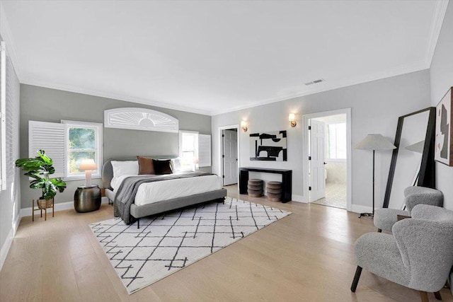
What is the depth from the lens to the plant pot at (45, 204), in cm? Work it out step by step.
Edge pixels: (36, 204), (53, 203)
Real size across the line of sight ≈ 30.2 cm
Apparent size = √((53 - 36)² + (204 - 203)²) = 17 px
Focal length ≈ 200 px
Depth = focal length × real size / apparent size = 200 × 30.2 / 17 = 355.3 cm
